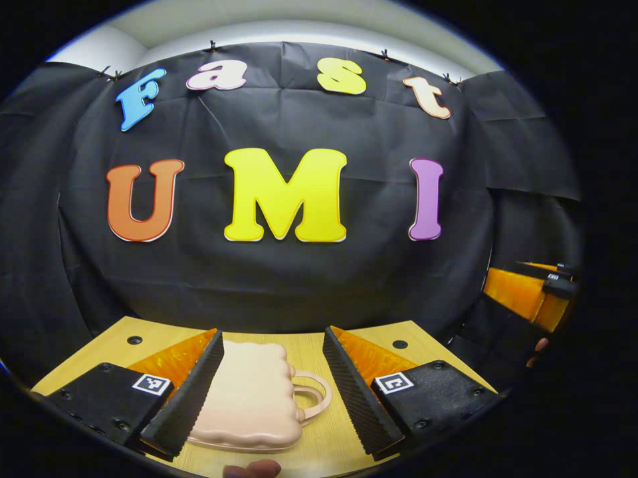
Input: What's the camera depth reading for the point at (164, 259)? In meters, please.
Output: Approx. 0.441 m.
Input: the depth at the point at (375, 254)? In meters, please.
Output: Approx. 0.592 m.
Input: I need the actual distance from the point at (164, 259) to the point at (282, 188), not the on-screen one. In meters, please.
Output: Approx. 0.378 m.
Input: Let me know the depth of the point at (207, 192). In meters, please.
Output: Approx. 0.461 m.
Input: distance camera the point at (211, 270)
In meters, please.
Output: Approx. 0.477 m.
